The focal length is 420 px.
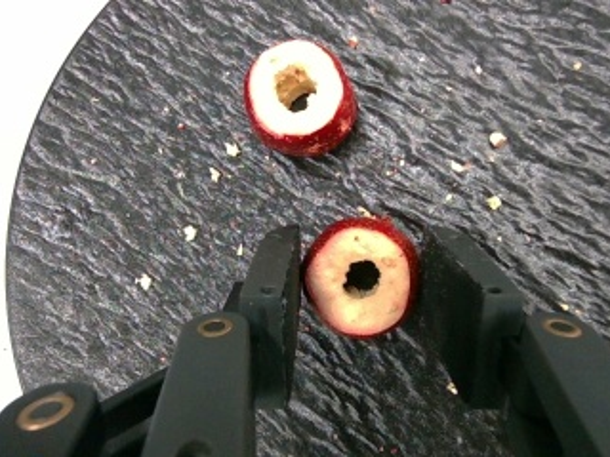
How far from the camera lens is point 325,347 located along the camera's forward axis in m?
0.120

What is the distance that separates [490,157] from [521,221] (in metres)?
0.019

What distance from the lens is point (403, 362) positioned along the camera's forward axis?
114mm

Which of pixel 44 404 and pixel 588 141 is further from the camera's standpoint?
pixel 588 141

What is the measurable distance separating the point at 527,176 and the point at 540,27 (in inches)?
1.49

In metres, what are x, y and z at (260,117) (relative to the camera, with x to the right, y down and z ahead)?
(-0.011, -0.029, 0.108)

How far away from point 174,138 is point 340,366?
3.44 inches

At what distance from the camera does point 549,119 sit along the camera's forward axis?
0.337ft

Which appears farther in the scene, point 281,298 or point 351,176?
point 351,176

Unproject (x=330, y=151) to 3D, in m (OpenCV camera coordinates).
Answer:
(0.008, -0.023, 0.122)

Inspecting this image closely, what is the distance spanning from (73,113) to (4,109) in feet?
0.191

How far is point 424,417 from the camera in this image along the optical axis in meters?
0.110

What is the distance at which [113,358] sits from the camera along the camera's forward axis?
133 mm

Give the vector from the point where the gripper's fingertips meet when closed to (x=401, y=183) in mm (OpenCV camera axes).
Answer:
(13, -19, 4)

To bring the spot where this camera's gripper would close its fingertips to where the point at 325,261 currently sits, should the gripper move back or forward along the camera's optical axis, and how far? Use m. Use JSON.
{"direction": "back", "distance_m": 0.027}

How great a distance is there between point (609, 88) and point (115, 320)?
153 millimetres

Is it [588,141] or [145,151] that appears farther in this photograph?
[145,151]

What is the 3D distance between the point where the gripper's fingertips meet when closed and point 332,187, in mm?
22

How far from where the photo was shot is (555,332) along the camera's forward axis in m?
0.063

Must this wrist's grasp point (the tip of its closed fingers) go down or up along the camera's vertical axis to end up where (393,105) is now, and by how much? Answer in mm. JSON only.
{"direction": "up", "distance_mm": 41}

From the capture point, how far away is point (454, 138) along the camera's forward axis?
4.39 inches

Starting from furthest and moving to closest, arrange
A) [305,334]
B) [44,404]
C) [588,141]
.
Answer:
[305,334], [588,141], [44,404]

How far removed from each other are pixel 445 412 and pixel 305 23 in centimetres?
11.7

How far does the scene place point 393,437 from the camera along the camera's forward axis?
0.112 m

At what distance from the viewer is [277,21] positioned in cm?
12.4

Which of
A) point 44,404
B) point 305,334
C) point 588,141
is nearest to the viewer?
point 44,404

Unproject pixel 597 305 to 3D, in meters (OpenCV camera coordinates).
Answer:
(0.072, 0.019, 0.098)
